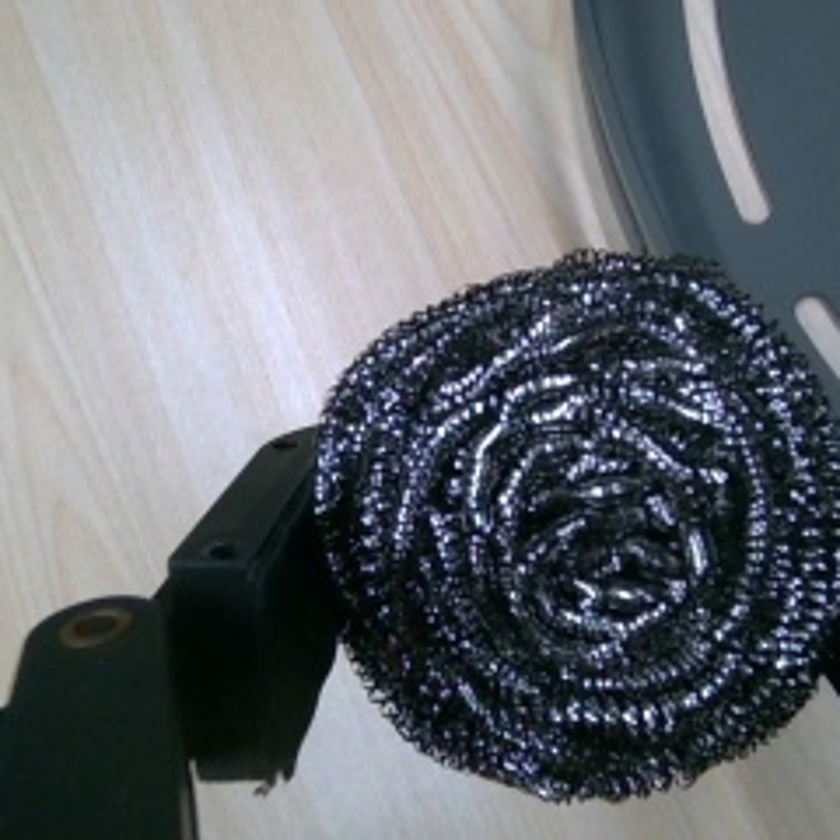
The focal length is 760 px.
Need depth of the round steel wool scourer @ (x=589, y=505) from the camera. Close to 2.4 inches.
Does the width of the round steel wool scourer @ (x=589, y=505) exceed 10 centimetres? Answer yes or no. No.
